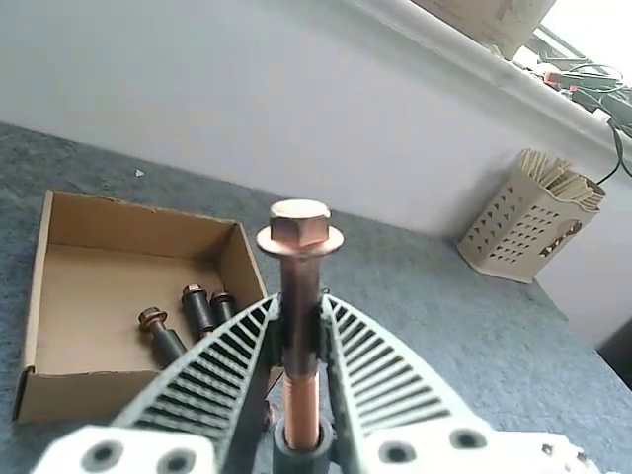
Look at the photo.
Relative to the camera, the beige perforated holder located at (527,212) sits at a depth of 66.8 cm.
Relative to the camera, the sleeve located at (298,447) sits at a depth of 13.7 cm.
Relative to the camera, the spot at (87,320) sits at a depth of 30.8 cm.
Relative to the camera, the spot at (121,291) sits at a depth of 34.1 cm.
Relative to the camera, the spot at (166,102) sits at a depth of 46.6 cm.
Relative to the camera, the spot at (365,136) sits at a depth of 56.7 cm.
